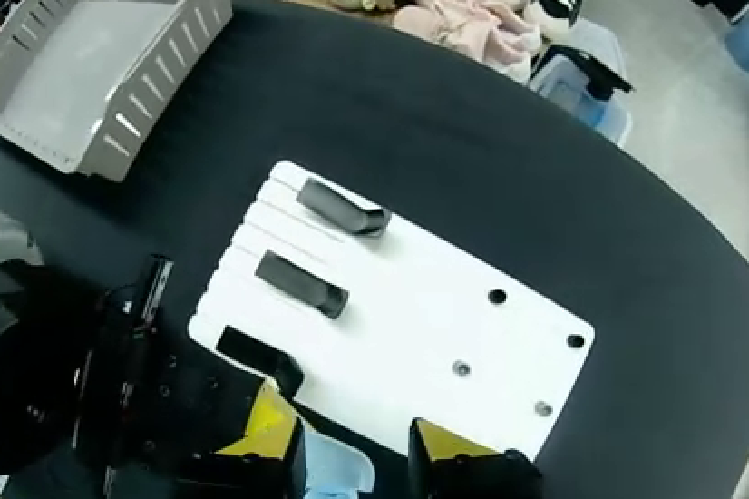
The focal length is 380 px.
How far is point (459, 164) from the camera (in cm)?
29.9
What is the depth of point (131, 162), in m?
0.30
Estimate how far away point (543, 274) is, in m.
0.29
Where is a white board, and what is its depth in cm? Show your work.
Location: (419, 347)
Edges: (343, 424), (442, 242)
Size in pixels = sqrt((442 - 343)^2 + (424 - 242)^2) = 207 px
Actual size ≈ 15.6 cm
Distance from the camera = focal length * actual size / size in pixels = 380 * 15.6 / 207 = 28.6 cm
